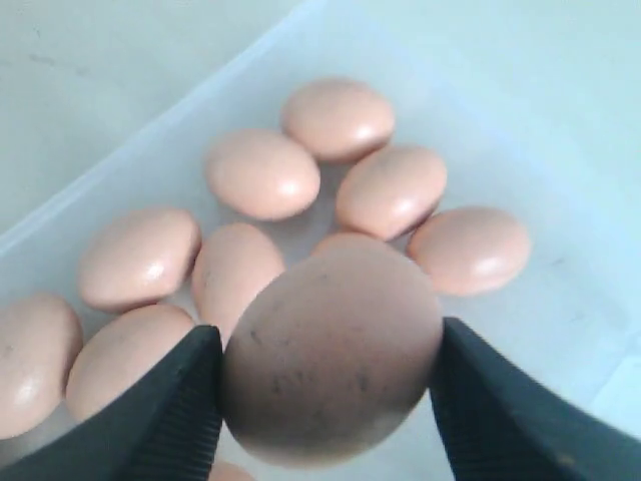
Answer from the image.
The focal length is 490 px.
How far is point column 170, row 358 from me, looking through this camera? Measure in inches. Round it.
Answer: About 4 inches.
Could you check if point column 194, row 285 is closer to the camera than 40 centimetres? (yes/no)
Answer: Yes.
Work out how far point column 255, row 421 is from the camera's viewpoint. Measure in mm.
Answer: About 76 millimetres.
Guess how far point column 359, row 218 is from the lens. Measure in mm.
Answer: About 235 millimetres.
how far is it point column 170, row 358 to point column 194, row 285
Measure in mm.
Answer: About 122 millimetres.
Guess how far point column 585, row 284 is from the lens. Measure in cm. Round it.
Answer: About 27 centimetres.
